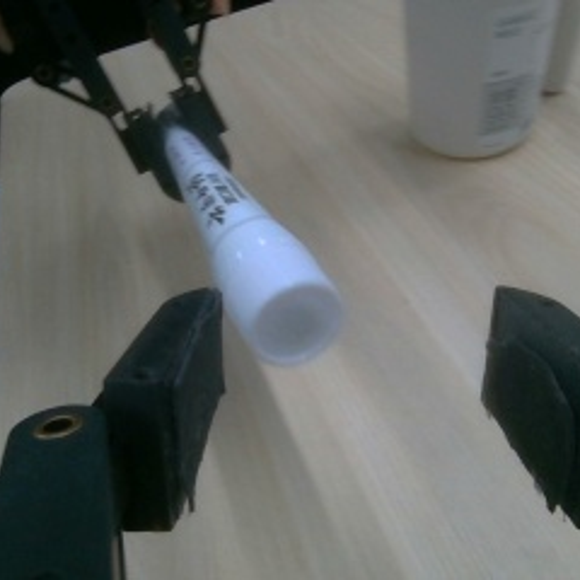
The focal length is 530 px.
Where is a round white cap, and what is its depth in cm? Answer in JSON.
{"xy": [281, 300], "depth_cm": 12.5}
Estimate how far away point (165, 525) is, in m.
0.072
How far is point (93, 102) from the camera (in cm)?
19.2
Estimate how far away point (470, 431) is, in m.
0.189
